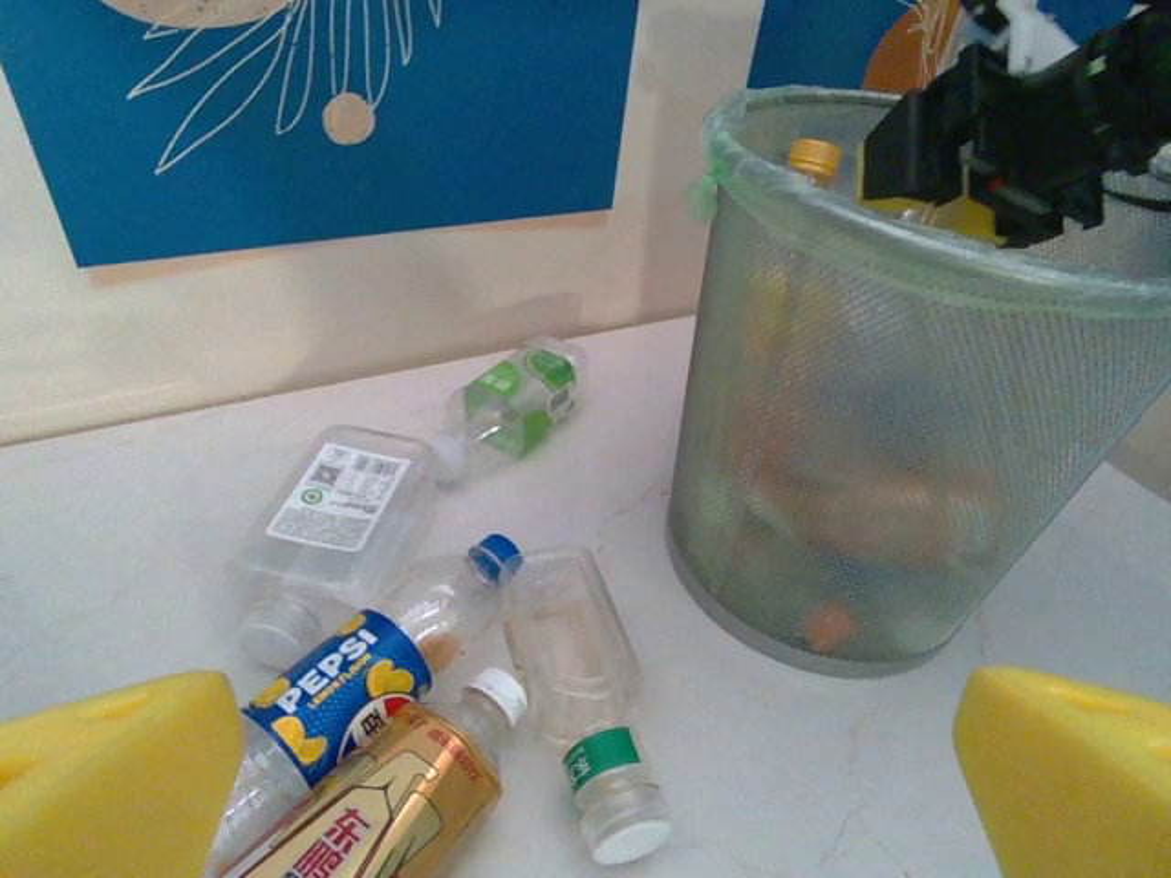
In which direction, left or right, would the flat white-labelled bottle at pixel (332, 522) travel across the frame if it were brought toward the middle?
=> Right.
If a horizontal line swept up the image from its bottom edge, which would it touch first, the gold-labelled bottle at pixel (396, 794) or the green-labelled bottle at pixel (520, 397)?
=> The gold-labelled bottle.
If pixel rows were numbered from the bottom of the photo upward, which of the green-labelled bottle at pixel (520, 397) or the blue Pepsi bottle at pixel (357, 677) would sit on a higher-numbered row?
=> The green-labelled bottle.
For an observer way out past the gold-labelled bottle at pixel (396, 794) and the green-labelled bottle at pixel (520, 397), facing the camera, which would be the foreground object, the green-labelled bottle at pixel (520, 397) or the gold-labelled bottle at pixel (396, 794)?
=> The green-labelled bottle.
